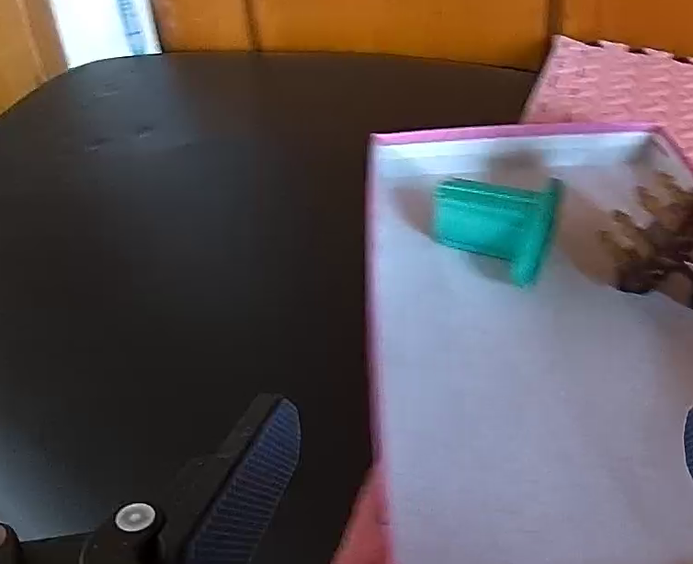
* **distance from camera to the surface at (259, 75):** 62.1 cm
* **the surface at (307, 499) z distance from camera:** 24.2 cm
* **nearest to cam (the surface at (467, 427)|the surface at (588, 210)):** the surface at (467, 427)
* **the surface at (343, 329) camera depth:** 31.2 cm
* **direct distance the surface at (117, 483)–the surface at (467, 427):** 18.7 cm
